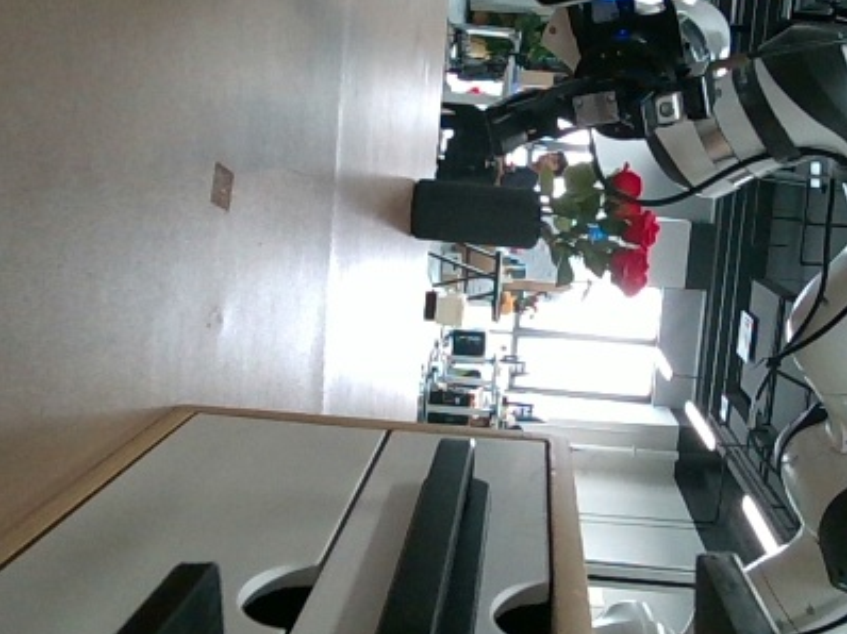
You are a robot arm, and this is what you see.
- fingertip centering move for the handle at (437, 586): 11 millimeters left; 30 millimeters down.
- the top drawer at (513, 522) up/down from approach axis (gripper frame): 57 millimeters down.
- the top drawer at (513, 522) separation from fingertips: 174 millimeters.
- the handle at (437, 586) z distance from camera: 222 millimeters.
